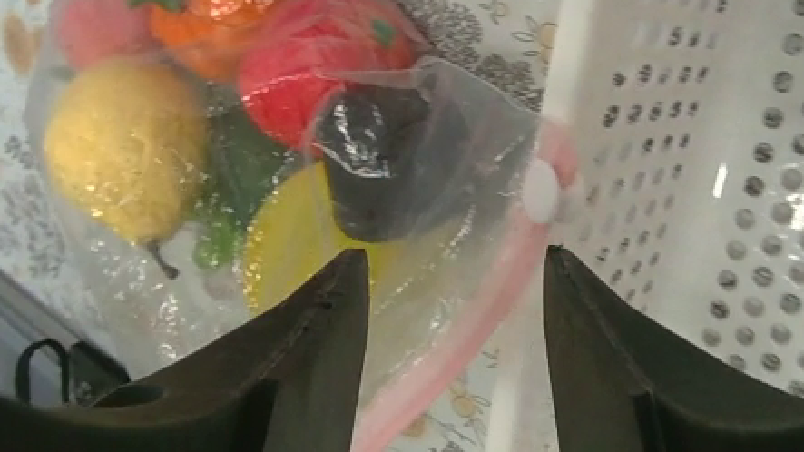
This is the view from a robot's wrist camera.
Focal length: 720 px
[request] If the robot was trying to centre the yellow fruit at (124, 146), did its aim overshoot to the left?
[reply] No
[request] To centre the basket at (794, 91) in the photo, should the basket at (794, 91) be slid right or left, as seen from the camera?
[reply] Left
